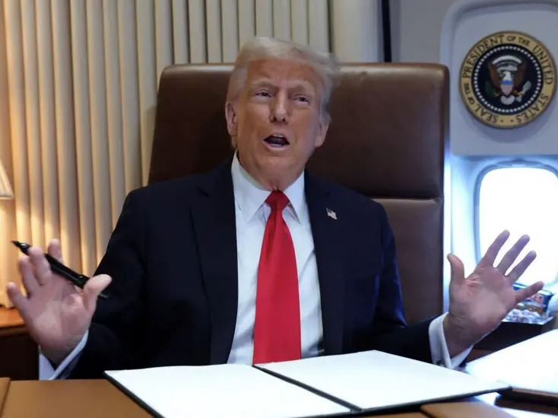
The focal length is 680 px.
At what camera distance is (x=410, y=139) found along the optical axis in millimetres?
1602

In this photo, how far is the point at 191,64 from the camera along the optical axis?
176 centimetres

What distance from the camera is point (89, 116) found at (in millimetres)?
2125

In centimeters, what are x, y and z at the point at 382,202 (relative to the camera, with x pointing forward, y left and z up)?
(164, -25, 2)

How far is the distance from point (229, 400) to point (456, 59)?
1729mm

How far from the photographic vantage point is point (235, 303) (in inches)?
51.5

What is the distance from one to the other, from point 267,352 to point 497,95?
4.16 ft

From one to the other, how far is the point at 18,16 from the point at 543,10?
162cm

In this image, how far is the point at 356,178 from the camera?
1.65 meters

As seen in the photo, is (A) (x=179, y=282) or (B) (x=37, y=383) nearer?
(B) (x=37, y=383)

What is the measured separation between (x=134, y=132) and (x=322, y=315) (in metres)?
1.03

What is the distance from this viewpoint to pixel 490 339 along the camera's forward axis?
1.98m

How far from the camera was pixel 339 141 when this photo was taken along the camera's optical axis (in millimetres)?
1640

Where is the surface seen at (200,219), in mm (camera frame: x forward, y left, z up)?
(1376, 159, -22)

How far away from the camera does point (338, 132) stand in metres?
1.64

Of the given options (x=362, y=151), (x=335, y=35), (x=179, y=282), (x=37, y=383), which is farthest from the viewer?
(x=335, y=35)

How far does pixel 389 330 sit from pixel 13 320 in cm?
102

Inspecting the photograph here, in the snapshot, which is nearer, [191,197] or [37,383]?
[37,383]

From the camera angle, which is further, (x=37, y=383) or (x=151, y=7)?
(x=151, y=7)

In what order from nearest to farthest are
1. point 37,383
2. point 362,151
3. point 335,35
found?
point 37,383, point 362,151, point 335,35

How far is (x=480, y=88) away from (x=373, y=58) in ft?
1.29

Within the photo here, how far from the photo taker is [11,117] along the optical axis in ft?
6.94

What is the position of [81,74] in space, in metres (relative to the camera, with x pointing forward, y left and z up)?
(2.11, 0.60, 0.41)
